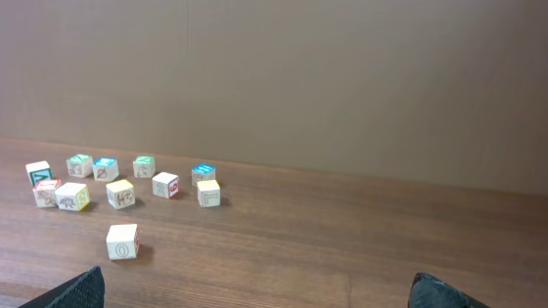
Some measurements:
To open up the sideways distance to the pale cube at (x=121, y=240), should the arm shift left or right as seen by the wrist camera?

Right

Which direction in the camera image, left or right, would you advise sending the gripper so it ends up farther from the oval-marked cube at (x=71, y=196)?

Right

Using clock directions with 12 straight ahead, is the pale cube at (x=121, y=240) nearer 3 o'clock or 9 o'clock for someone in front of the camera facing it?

3 o'clock

